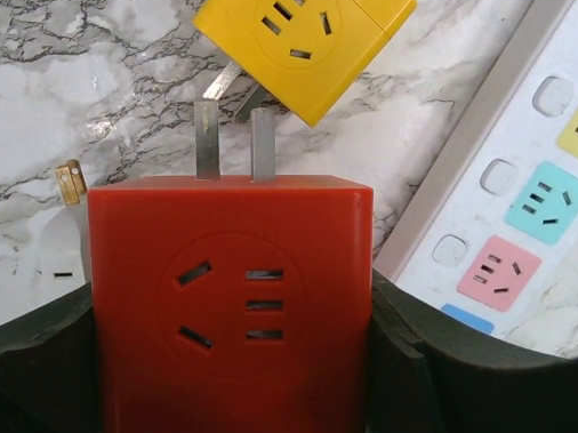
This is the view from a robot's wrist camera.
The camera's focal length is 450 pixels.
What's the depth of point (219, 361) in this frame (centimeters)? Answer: 9.6 centimetres
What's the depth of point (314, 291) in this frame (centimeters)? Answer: 9.5 centimetres
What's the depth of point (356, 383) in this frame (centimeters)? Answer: 10.0 centimetres
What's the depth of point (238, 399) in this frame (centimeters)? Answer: 9.7 centimetres
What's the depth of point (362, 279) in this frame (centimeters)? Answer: 9.7 centimetres
